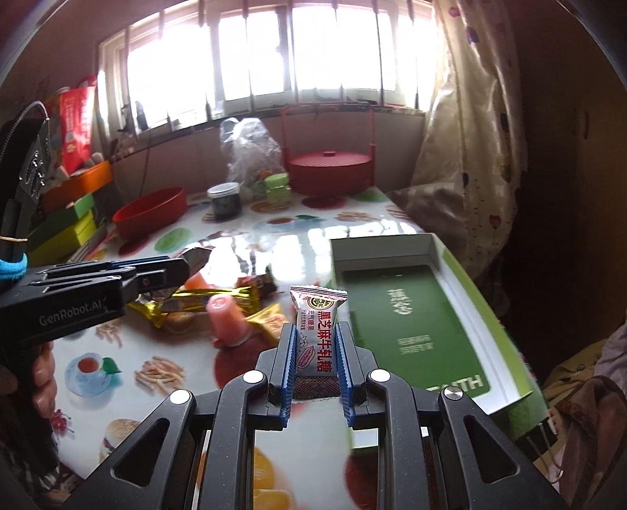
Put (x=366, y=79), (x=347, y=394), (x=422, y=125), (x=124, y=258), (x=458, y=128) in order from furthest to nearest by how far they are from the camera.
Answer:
1. (x=422, y=125)
2. (x=366, y=79)
3. (x=458, y=128)
4. (x=124, y=258)
5. (x=347, y=394)

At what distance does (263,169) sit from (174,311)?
41.9cm

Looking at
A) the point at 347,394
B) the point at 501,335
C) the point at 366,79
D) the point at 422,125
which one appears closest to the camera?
the point at 347,394

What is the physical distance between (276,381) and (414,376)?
5.97 inches

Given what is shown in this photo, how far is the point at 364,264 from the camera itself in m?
0.31

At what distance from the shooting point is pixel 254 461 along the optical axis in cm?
13.0

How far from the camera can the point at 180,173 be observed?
65.3cm

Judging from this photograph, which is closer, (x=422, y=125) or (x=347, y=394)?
(x=347, y=394)

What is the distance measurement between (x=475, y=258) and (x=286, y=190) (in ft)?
1.70

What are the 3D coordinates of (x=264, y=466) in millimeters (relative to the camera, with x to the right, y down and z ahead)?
(-34, 143, 127)

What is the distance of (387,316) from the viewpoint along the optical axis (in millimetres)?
237

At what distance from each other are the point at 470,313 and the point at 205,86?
0.84 m

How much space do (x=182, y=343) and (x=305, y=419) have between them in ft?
0.50

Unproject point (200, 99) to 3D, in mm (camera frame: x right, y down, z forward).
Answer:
(-348, -522, 560)

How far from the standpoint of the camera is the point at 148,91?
50.2 cm

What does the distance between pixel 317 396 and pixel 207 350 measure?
161 millimetres

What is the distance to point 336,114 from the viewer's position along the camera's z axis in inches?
24.61

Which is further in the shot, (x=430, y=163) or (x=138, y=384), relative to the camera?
(x=430, y=163)

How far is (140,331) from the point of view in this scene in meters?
0.24

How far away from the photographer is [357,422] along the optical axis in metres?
0.07

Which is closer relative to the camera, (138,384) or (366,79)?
(138,384)

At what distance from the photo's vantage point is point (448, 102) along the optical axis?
0.55 metres

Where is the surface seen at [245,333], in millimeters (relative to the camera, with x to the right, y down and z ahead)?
(-67, 66, 231)
